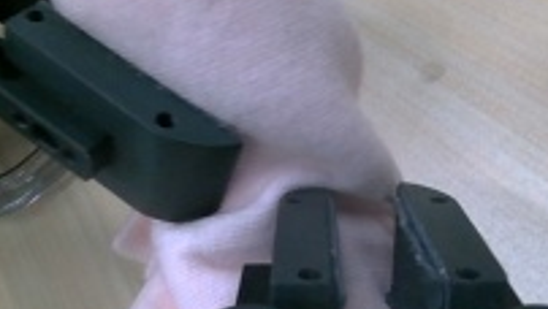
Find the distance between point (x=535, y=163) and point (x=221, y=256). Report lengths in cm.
6.7 cm
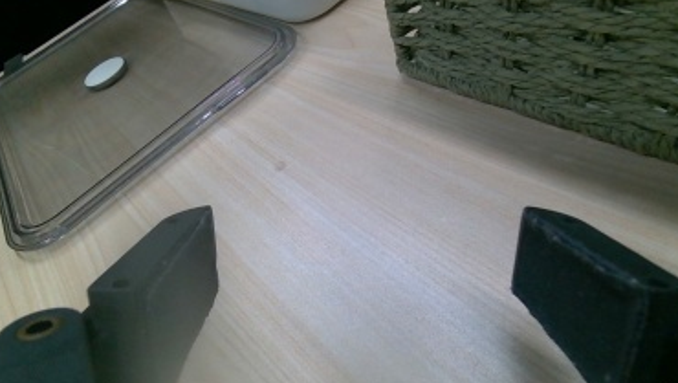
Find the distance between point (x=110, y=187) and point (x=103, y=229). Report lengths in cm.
2.4 cm
